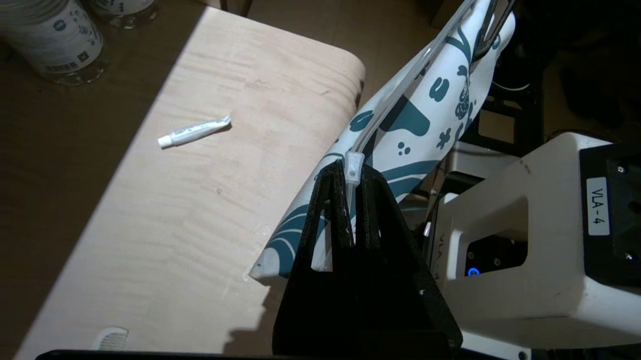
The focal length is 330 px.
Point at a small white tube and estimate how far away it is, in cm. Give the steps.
Location: (188, 134)
Edge pixels: (158, 143), (230, 121)
Size in the image = √((230 − 158)² + (143 − 121)²) = 75 px
True size ≈ 7.1 cm
Depth = focal length × true size / size in the image = 330 × 7.1 / 75 = 31.2 cm
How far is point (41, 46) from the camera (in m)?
0.275
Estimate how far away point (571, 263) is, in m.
0.209
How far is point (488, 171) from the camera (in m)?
0.471
